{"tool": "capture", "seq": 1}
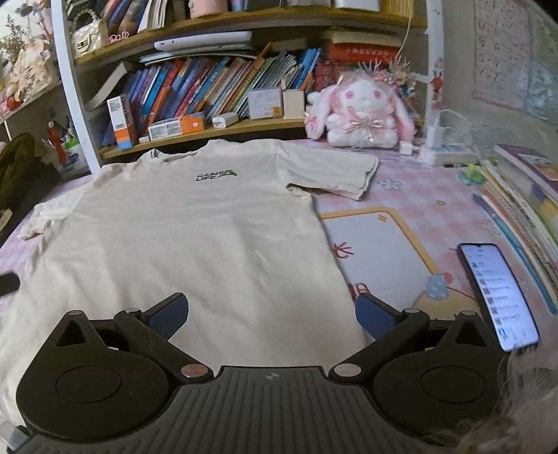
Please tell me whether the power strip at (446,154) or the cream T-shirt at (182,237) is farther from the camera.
power strip
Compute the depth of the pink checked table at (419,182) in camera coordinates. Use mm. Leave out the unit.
401
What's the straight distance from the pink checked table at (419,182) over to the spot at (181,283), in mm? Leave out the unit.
408
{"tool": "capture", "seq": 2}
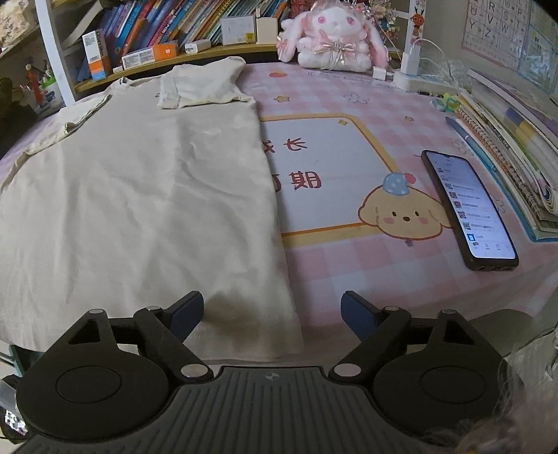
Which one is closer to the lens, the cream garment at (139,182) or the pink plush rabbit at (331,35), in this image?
cream garment
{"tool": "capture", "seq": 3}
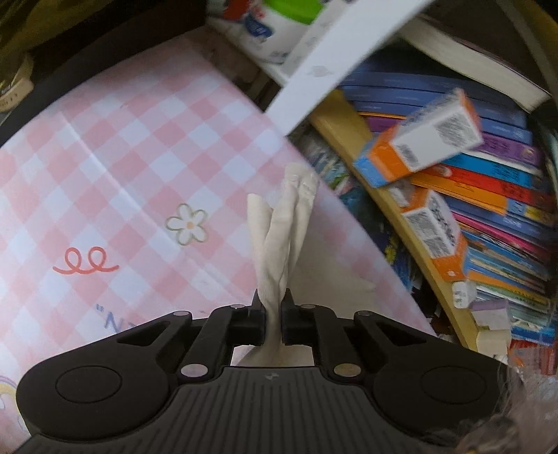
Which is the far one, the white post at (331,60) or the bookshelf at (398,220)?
bookshelf
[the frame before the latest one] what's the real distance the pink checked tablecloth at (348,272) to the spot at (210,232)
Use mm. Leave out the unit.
107
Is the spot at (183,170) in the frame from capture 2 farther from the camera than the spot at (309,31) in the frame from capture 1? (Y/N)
N
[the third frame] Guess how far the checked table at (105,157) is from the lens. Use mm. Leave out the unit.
201
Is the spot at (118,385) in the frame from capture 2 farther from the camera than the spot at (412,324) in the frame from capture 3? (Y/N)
N
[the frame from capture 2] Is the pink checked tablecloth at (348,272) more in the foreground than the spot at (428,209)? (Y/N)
Y
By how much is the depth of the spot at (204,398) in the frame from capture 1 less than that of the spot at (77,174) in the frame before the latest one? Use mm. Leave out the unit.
220
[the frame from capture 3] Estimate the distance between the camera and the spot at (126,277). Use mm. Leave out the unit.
193
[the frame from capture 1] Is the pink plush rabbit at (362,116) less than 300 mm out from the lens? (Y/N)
N
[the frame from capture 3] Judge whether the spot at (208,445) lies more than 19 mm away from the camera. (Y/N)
Y
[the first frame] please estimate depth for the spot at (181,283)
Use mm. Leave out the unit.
267
